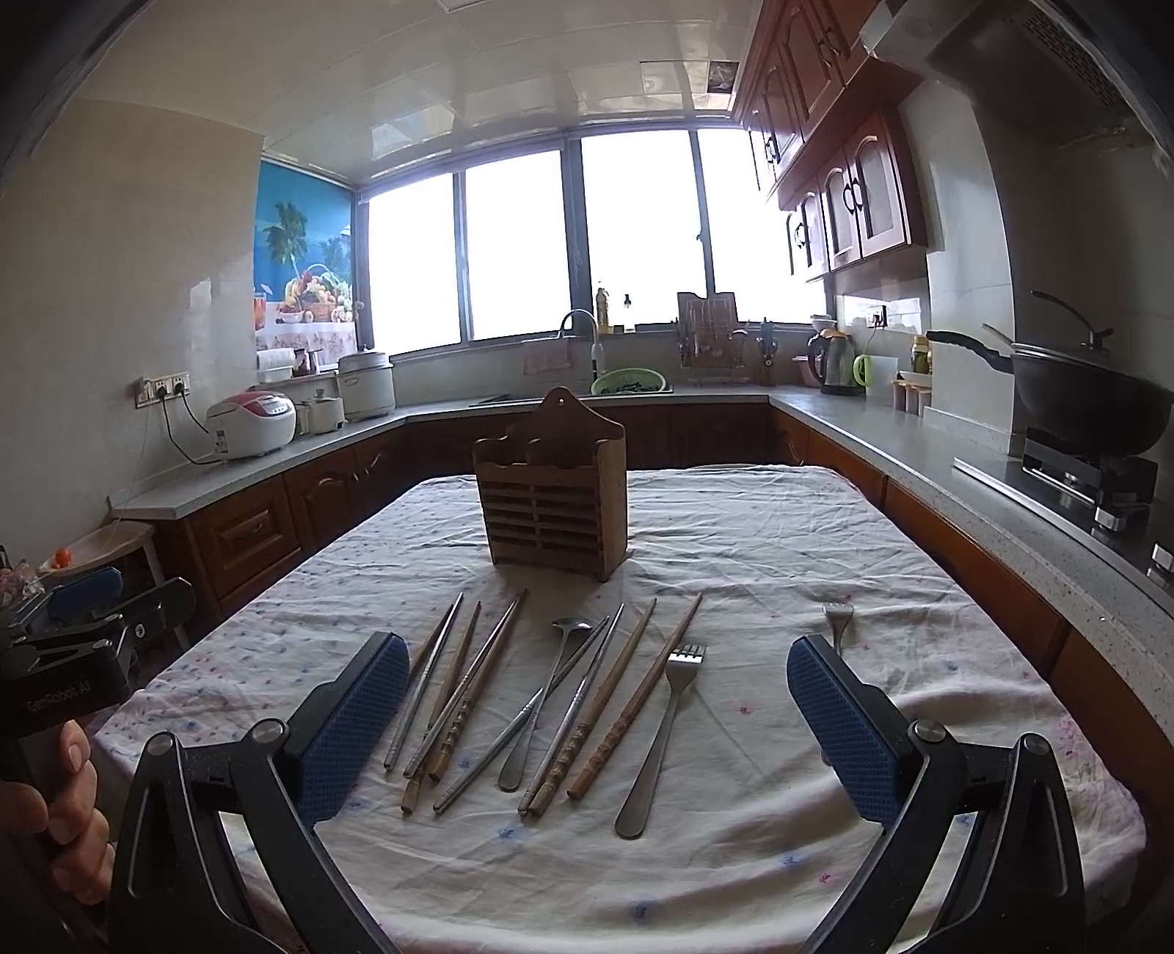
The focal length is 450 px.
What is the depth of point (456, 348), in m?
2.281
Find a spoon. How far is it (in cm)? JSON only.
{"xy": [511, 773], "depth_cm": 22.5}
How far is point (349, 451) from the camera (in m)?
1.384
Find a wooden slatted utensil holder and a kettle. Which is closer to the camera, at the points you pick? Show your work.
Wooden slatted utensil holder: pixel (552, 481), depth ≈ 43.5 cm
Kettle: pixel (829, 352), depth ≈ 145.2 cm
Comparison: 43.5 < 145.2
Closer: wooden slatted utensil holder
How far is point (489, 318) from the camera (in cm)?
230.1
